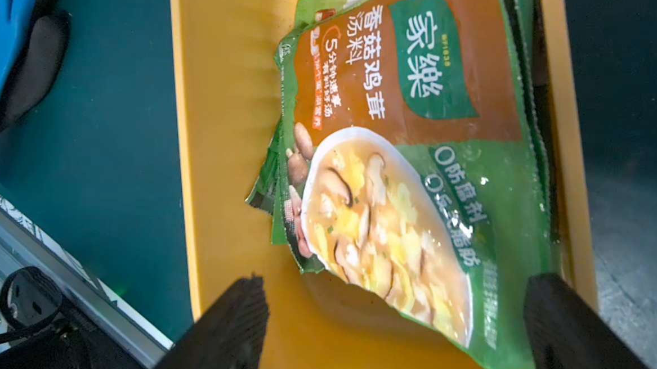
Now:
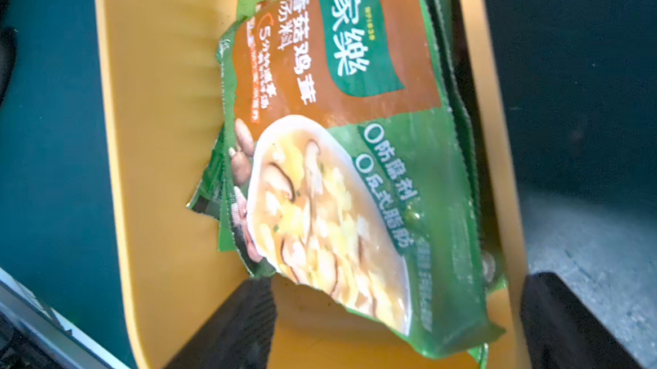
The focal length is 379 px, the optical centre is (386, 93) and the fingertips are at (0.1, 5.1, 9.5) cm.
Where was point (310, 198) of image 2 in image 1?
[370, 206]
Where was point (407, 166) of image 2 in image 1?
[478, 191]
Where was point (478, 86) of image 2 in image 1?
[559, 123]
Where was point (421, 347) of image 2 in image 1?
[483, 361]
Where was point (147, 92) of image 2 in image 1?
[212, 93]
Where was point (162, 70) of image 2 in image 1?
[226, 70]
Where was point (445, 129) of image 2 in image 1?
[523, 162]
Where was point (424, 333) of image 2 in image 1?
[487, 348]
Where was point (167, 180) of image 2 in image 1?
[228, 174]
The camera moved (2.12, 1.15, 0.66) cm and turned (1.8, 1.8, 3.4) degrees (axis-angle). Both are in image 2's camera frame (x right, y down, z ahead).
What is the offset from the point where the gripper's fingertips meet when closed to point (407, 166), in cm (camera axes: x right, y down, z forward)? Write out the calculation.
In image 1: (478, 191)
Lens distortion: small
With the camera's turn undone = (478, 191) rotated by (-1.8, -1.8, -3.4) degrees = (472, 198)
Parallax in x = 472 - 407 = 65 px
Pixels from centre = 472 - 386 = 86 px
Depth = (focal length * move right - pixels from centre * move ahead) / parallax = (379 * 2.12 - 86 * 0.66) / 65 = (803.48 - 56.76) / 65 = 746.72 / 65 = 11.5 cm
Right of the camera = (x - centre x) * depth / focal length = (407 - 386) * 11.5 / 379 = 0.6 cm
Down from the camera = (y - centre y) * depth / focal length = (166 - 93) * 11.5 / 379 = 2.2 cm
Offset = (right, down, depth) - fingertips = (0.6, 2.2, 11.5) - (0.1, 5.1, 9.5) = (0.5, -2.9, 2.0) cm
Is that point where the fingertips would close? no
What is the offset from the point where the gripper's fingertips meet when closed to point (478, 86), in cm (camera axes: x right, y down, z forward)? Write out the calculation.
In image 1: (559, 123)
Lens distortion: small
With the camera's turn undone = (559, 123) rotated by (-1.8, -1.8, -3.4) degrees = (547, 125)
Parallax in x = 547 - 478 = 69 px
Pixels from centre = 547 - 386 = 161 px
Depth = (focal length * move right - pixels from centre * move ahead) / parallax = (379 * 2.12 - 161 * 0.66) / 69 = (803.48 - 106.26) / 69 = 697.22 / 69 = 10.1 cm
Right of the camera = (x - centre x) * depth / focal length = (478 - 386) * 10.1 / 379 = 2.5 cm
Down from the camera = (y - centre y) * depth / focal length = (86 - 93) * 10.1 / 379 = -0.2 cm
Offset = (right, down, depth) - fingertips = (2.5, -0.2, 10.1) - (0.1, 5.1, 9.5) = (2.4, -5.3, 0.6) cm
Is that point where the fingertips would close? no
